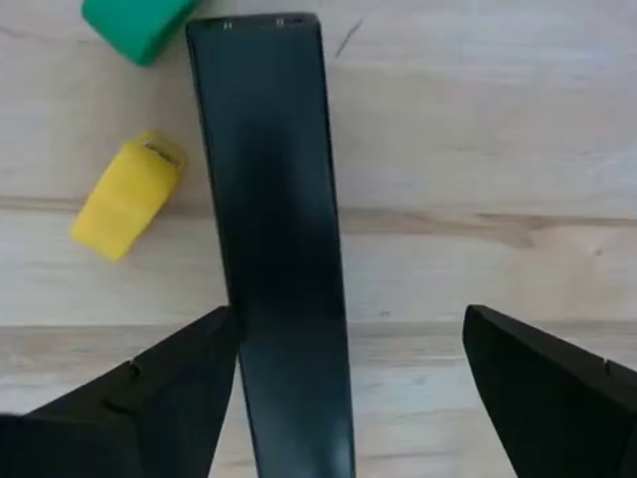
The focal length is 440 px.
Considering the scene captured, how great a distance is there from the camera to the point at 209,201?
0.15 m

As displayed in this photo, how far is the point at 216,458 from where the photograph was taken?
0.19 m

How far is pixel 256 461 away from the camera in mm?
123

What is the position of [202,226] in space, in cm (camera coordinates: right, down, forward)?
(-4.0, -0.4, 15.1)

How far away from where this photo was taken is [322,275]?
0.11 metres

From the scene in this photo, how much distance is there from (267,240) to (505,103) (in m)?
0.10

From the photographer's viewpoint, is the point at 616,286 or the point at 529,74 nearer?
the point at 529,74

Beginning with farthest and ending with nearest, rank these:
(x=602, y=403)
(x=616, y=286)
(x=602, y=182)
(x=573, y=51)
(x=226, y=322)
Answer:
(x=616, y=286) → (x=602, y=182) → (x=573, y=51) → (x=226, y=322) → (x=602, y=403)

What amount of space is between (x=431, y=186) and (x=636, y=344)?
0.14 m

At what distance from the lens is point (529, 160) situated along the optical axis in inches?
6.48

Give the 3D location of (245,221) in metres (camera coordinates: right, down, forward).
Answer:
(-0.018, -0.004, 0.105)

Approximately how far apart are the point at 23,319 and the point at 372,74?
148 mm

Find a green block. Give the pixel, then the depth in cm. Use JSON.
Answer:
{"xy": [140, 24], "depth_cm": 10.6}

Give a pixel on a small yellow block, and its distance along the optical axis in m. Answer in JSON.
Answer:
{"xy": [125, 199], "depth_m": 0.121}

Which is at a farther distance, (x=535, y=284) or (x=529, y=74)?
(x=535, y=284)

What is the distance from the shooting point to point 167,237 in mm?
150

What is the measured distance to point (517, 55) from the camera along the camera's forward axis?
150 millimetres

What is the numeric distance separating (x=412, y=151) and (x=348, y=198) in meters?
0.03

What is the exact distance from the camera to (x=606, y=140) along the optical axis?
167 millimetres
